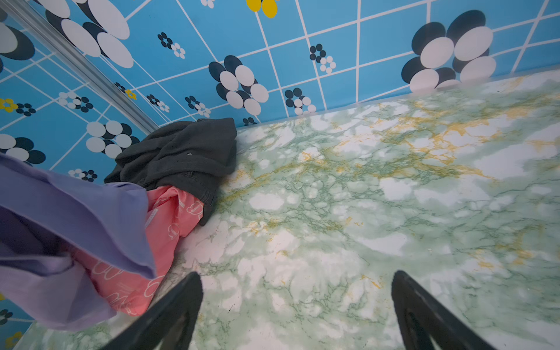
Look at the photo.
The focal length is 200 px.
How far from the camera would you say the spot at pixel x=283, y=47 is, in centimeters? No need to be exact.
46 cm
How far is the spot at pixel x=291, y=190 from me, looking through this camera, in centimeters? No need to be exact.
40 cm
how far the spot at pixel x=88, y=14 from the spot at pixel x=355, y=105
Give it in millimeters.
727 mm
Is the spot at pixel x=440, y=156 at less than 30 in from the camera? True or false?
true
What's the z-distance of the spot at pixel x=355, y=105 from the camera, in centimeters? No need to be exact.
50 cm
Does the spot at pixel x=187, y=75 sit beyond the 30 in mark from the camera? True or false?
false
